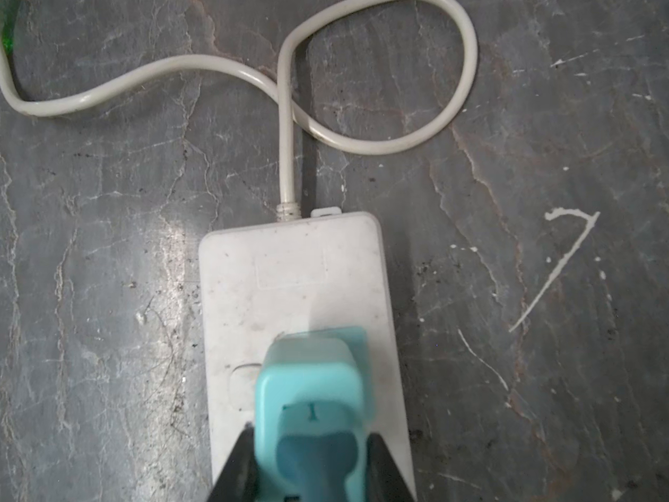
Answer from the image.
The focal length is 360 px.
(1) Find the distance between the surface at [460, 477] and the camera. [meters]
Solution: 0.17 m
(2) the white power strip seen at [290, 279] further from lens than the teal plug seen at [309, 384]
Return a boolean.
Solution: True
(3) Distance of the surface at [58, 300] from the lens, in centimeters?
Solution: 18 cm
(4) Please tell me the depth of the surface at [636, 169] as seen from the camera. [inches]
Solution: 7 in
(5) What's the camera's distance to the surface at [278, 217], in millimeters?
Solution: 166 mm
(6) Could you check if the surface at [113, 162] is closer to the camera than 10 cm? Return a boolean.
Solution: False
